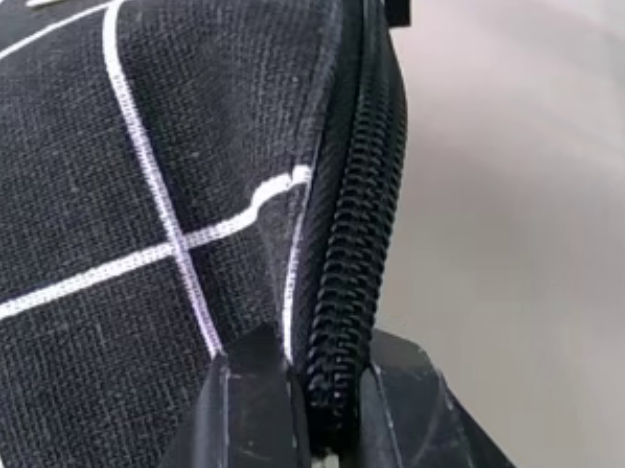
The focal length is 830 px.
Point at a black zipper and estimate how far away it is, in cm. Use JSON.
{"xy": [356, 182], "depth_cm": 10.0}
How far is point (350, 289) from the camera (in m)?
0.09
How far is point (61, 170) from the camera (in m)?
0.14
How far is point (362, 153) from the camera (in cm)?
10.3
